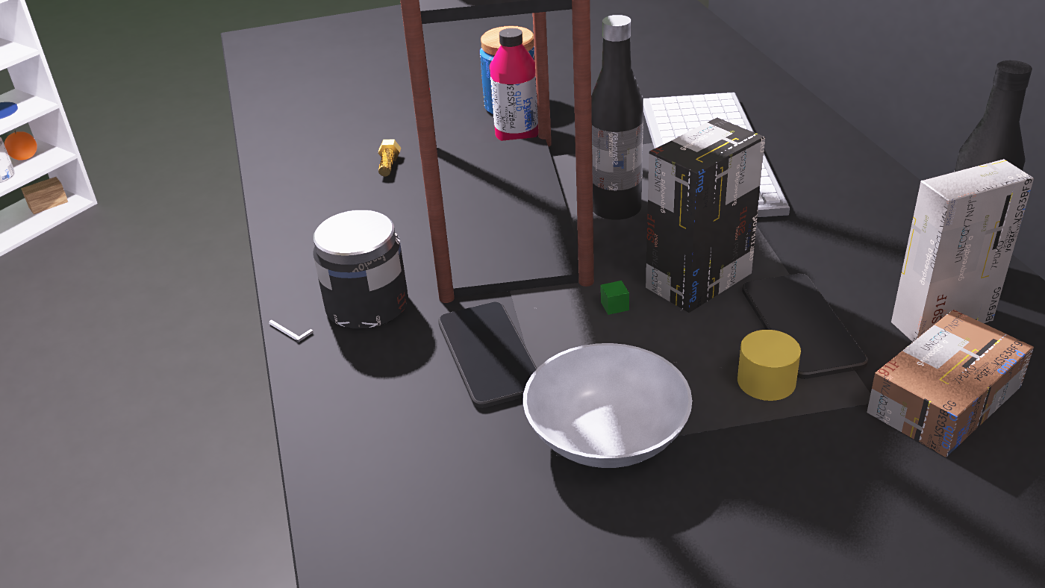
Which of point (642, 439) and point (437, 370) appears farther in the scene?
point (437, 370)

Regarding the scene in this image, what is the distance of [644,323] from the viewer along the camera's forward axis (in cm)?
102.5

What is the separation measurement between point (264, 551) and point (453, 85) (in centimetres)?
83.4

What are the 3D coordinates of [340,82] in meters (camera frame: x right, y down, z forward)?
(-0.276, -0.321, 1.531)

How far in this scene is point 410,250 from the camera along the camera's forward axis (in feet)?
3.792

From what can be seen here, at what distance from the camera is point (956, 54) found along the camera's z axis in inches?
50.86

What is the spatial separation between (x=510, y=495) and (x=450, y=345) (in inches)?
7.93

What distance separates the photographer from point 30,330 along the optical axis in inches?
87.41

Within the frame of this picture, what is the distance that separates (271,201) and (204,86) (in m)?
2.124

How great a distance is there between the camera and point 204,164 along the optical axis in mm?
2785

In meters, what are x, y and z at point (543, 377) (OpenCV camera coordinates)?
(0.019, 0.075, 0.913)

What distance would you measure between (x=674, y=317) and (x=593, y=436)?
0.193 m

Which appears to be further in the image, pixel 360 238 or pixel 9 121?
pixel 9 121

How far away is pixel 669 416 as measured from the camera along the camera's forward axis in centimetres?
89.1

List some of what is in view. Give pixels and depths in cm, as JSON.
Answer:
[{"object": "block", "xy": [614, 297], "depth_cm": 102.8}, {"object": "bottle", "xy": [616, 127], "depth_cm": 111.0}]

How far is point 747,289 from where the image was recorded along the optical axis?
1047mm

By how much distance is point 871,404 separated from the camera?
0.897 m
